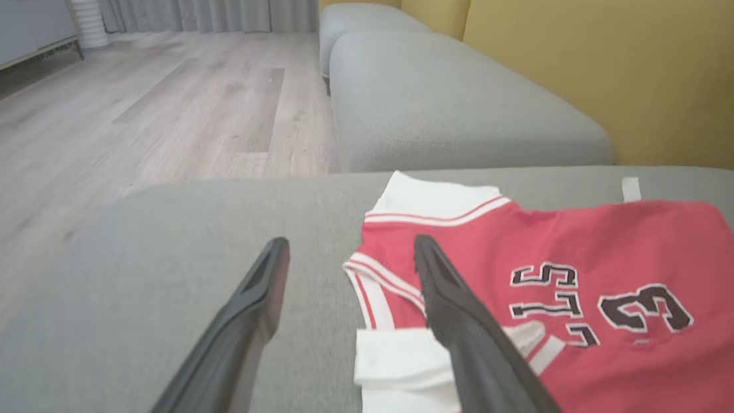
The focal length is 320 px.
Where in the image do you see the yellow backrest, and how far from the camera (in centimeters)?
(621, 64), 75.1 centimeters

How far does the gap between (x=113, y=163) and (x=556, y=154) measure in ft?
4.574

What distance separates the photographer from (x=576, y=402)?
19.8 cm

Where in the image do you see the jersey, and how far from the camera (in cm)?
(588, 250), 31.0 cm

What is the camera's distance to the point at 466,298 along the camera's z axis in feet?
0.259

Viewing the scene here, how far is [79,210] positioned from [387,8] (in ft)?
7.209

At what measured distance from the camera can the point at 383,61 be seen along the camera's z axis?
100.5 cm

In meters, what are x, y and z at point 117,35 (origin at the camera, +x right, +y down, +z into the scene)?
(-2.407, -1.654, 2.944)

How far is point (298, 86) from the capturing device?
193.5cm

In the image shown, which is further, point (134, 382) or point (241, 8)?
point (241, 8)

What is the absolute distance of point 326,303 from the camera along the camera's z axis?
10.34 inches

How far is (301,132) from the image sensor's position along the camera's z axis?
4.631 ft

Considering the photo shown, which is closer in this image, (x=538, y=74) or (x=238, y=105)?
(x=538, y=74)

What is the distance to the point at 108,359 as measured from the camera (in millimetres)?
218

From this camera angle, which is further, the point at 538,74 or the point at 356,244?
the point at 538,74

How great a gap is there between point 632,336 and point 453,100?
0.595m

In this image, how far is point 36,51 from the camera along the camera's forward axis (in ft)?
5.848

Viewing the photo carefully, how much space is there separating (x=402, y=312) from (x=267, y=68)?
232.3 cm

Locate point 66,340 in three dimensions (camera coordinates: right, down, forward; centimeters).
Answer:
(-23.7, 10.6, 22.9)
